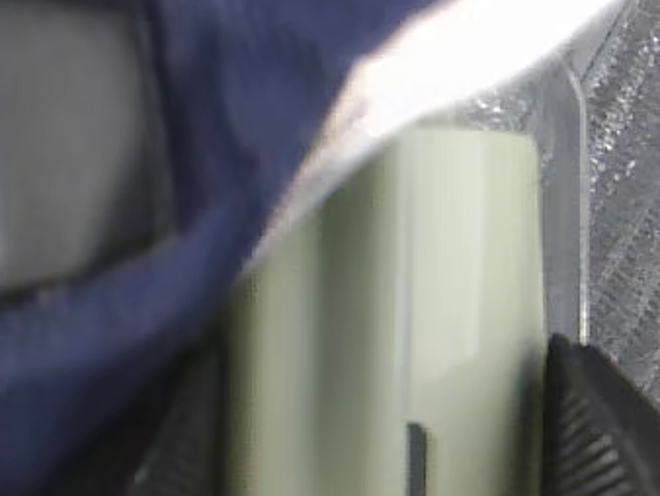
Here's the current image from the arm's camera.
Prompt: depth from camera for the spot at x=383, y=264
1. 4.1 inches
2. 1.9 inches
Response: 1

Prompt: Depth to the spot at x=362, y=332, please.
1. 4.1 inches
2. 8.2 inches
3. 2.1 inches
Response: 1

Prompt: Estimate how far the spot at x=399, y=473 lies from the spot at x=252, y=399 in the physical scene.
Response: 0.7 inches

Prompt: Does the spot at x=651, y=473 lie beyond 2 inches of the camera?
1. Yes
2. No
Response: 1

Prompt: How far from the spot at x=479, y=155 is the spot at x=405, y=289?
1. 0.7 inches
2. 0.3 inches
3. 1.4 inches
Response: 1

